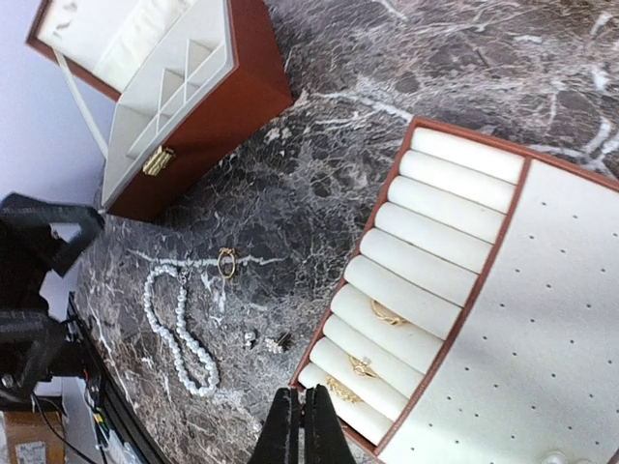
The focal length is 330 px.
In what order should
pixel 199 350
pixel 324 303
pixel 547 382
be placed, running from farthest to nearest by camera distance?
pixel 199 350 > pixel 324 303 > pixel 547 382

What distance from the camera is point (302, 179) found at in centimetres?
22.0

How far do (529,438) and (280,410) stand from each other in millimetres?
100

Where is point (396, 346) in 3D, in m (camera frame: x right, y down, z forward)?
(0.042, 0.050, 0.135)

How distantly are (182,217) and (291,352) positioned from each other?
0.599 feet

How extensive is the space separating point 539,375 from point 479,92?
0.142 meters

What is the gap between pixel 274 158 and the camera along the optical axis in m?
0.243

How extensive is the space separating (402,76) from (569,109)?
10.1 centimetres

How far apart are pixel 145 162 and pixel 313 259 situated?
17.4cm

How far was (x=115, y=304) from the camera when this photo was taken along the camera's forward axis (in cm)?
39.8

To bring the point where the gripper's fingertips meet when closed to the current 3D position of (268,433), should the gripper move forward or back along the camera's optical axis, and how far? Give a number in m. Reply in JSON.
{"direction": "back", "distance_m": 0.026}

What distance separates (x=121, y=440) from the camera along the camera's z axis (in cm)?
34.4

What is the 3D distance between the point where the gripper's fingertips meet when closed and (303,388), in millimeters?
78

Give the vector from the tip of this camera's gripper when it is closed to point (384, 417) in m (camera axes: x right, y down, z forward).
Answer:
(0.038, 0.031, 0.037)

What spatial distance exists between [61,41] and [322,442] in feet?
1.618

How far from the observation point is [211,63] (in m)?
0.278

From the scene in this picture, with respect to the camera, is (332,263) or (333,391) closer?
(333,391)

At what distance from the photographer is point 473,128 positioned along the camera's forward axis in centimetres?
15.1

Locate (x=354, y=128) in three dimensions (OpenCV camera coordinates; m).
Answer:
(0.034, -0.066, 0.201)

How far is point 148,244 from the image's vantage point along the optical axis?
0.355 meters

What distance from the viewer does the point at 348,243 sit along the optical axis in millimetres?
188

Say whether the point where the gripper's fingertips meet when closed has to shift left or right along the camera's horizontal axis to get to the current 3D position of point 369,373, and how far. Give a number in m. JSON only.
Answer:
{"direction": "right", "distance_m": 0.031}

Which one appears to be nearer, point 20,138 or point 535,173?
point 535,173

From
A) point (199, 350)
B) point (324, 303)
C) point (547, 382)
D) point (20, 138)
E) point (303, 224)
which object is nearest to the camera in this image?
point (547, 382)

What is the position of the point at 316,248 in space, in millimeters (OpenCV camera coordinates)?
(10, 10, 202)

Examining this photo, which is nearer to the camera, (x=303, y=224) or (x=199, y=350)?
(x=303, y=224)

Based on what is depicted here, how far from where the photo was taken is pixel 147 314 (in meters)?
0.319
